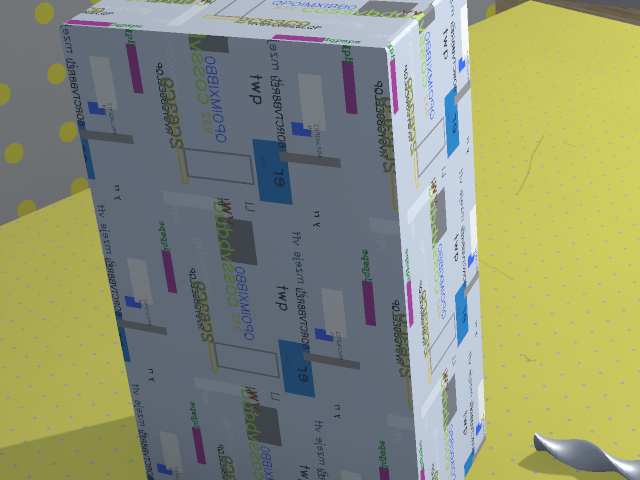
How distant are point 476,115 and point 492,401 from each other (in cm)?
24.7

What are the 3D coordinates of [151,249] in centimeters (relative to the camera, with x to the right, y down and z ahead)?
(-4.9, 0.3, 39.3)

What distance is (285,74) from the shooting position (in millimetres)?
344

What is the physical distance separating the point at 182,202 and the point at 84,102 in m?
0.039

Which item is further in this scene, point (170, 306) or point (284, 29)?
point (170, 306)

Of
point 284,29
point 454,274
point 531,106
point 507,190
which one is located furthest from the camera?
point 531,106

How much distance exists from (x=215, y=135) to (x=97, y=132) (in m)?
0.039

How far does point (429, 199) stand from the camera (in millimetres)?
370

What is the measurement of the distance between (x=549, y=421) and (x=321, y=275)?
127 millimetres

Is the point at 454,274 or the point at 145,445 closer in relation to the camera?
the point at 454,274

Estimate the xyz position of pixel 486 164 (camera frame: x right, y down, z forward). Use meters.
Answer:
(0.078, -0.036, 0.634)

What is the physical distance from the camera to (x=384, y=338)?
372mm

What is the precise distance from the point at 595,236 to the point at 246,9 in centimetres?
24.9

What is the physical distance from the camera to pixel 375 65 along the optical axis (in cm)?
33.2

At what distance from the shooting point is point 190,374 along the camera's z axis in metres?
0.411

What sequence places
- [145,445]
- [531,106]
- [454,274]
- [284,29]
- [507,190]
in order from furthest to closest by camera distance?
[531,106]
[507,190]
[145,445]
[454,274]
[284,29]

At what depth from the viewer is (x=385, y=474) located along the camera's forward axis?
39.6 cm

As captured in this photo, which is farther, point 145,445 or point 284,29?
point 145,445

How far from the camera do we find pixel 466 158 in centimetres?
39.4

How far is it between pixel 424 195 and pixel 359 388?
0.197ft

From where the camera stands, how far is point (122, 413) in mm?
484

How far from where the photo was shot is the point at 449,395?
0.408 meters

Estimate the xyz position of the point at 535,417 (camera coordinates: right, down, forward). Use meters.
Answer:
(0.073, 0.060, 0.459)
